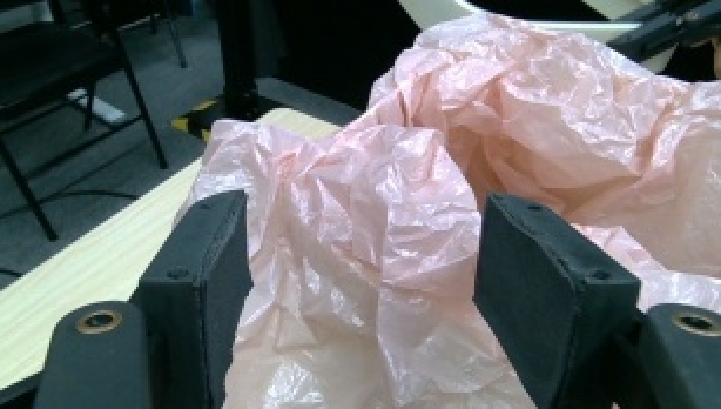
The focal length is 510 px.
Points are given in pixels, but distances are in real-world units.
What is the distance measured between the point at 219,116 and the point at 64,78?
64.0 cm

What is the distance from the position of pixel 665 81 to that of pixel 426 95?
0.104m

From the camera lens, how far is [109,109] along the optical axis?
1.866 m

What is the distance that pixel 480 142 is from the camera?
0.749 feet

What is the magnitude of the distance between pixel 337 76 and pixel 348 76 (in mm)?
52

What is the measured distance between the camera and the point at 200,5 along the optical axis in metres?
2.527

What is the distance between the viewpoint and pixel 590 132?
0.208m

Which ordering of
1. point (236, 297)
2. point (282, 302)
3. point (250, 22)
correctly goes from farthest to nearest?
1. point (250, 22)
2. point (282, 302)
3. point (236, 297)

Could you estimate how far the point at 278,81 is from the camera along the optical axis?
1.957m

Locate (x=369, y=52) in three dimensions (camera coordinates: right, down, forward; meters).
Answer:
(0.025, -0.457, 1.547)

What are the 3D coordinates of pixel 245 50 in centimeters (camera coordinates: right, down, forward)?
(-39.3, -52.3, 170.9)

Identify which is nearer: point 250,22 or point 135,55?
point 250,22

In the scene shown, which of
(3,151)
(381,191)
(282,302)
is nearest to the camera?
(381,191)

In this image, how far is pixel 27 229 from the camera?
142.0 centimetres

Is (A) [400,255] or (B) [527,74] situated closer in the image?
(A) [400,255]

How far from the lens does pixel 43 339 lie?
45.1cm

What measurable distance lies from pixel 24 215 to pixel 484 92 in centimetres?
164.4

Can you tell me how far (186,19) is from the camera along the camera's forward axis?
2599 millimetres

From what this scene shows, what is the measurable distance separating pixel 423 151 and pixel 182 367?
67mm

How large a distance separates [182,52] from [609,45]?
7.191ft

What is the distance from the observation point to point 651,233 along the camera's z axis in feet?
0.707

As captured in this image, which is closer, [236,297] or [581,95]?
[236,297]

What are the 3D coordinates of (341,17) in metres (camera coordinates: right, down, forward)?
(-0.059, -0.560, 1.530)
